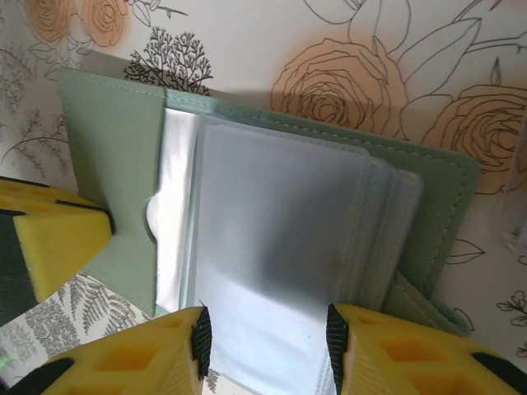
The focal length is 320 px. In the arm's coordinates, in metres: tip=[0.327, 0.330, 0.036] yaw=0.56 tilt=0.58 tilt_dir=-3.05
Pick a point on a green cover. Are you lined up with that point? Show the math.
Green cover: at (114, 115)
Going straight down, the gripper lands at: (291, 298)
Offset right in the image ≈ -0.076 m
Offset up in the image ≈ 0.062 m
Image right, in the arm's axes = (cos(yaw), sin(yaw)) = (cos(0.56), sin(0.56)) = (0.847, 0.531)
Image up, in the arm's axes = (-sin(yaw), cos(yaw)) = (-0.531, 0.847)
Move = offset right · image right + offset up · image up = -0.076 · (0.847, 0.531) + 0.062 · (-0.531, 0.847) = (-0.097, 0.012) m
Target = tip + move = (0.327, 0.330) + (-0.097, 0.012) = (0.230, 0.342) m
Distance to move = √((-0.097)² + 0.012²) = 0.098 m
Lined up (within 0.02 m)? 0.098 ≥ 0.02, so no
